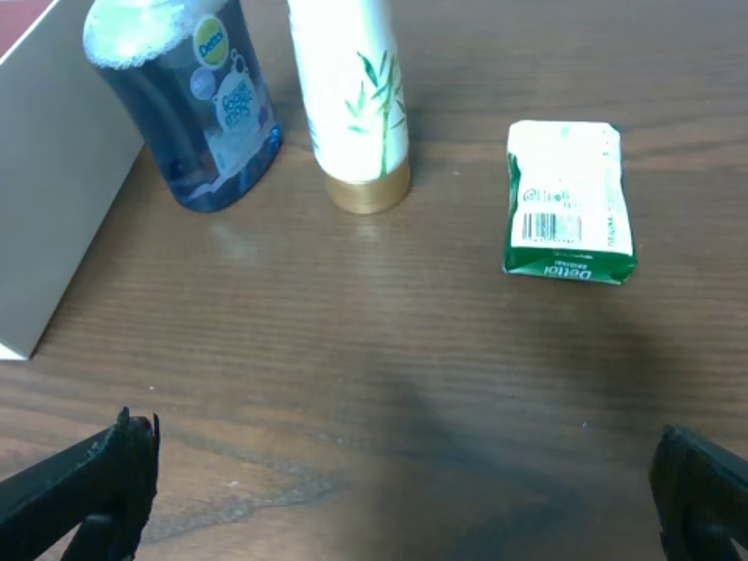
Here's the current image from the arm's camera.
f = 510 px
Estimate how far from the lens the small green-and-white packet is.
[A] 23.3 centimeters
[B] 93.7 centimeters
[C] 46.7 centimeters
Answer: A
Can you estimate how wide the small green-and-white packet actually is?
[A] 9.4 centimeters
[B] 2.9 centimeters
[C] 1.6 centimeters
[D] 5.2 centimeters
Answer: D
